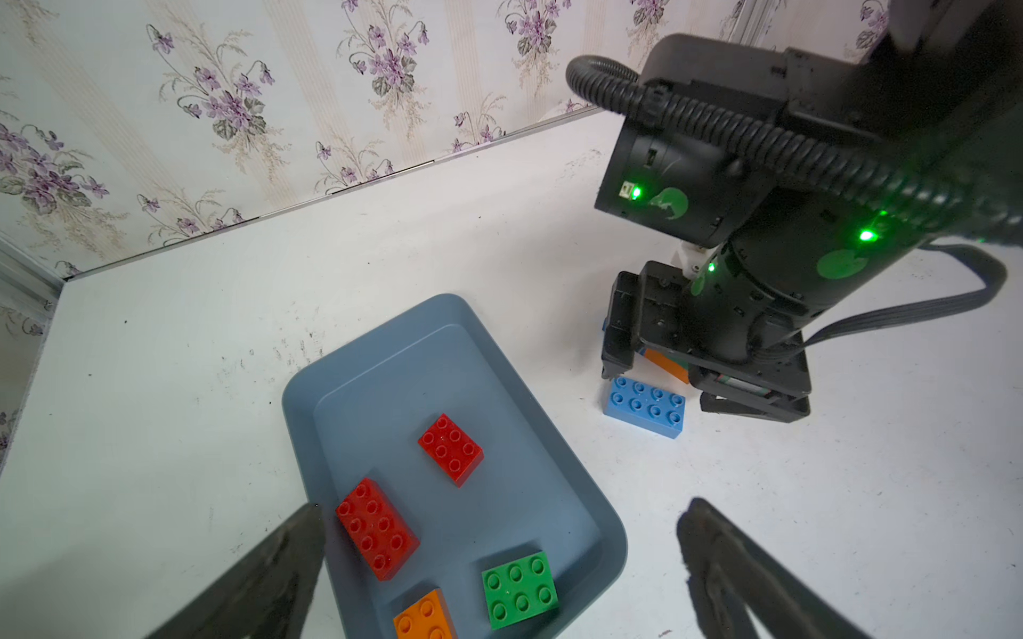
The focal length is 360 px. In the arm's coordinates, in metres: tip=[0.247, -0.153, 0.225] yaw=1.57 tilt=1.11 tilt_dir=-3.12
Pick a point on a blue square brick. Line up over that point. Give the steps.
Blue square brick: at (641, 404)
Where the gripper would land: (520, 568)
Gap right in the image ~ 0.109 m
Gap up in the image ~ 0.110 m
Image right, in the arm's axes = (cos(yaw), sin(yaw)) = (cos(1.57), sin(1.57)) = (0.001, 1.000)
Image up, in the arm's axes = (-sin(yaw), cos(yaw)) = (-1.000, 0.001)
Move = gap right * image right + gap up * image up = 0.109 * (0.001, 1.000) + 0.110 * (-1.000, 0.001) = (-0.110, 0.109) m
Target = tip + move = (0.247, -0.153) + (-0.110, 0.109) = (0.137, -0.044) m
Length of the move = sqrt((-0.110)**2 + 0.109**2) = 0.155 m
Already lined up (within 0.02 m)? 0.155 >= 0.02, so no
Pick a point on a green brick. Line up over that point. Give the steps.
Green brick: at (520, 591)
Where the gripper would land: (520, 568)
Gap right in the image ~ 0.000 m
Gap up in the image ~ -0.012 m
Image right, in the arm's axes = (cos(yaw), sin(yaw)) = (cos(1.57), sin(1.57)) = (0.001, 1.000)
Image up, in the arm's axes = (-sin(yaw), cos(yaw)) = (-1.000, 0.001)
Move = gap right * image right + gap up * image up = 0.000 * (0.001, 1.000) + (-0.012) * (-1.000, 0.001) = (0.012, 0.000) m
Target = tip + move = (0.247, -0.153) + (0.012, 0.000) = (0.259, -0.153) m
Length of the move = sqrt(0.012**2 + 0.000**2) = 0.012 m
Already lined up (within 0.02 m)? 0.012 < 0.02, so yes
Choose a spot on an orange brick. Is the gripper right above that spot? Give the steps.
Orange brick: at (428, 613)
Where the gripper would land: (520, 568)
Gap right in the image ~ -0.063 m
Gap up in the image ~ -0.023 m
Image right, in the arm's axes = (cos(yaw), sin(yaw)) = (cos(1.57), sin(1.57)) = (0.001, 1.000)
Image up, in the arm's axes = (-sin(yaw), cos(yaw)) = (-1.000, 0.001)
Move = gap right * image right + gap up * image up = -0.063 * (0.001, 1.000) + (-0.023) * (-1.000, 0.001) = (0.023, -0.063) m
Target = tip + move = (0.247, -0.153) + (0.023, -0.063) = (0.270, -0.216) m
Length of the move = sqrt(0.023**2 + (-0.063)**2) = 0.067 m
Lined up (within 0.02 m)? 0.067 >= 0.02, so no
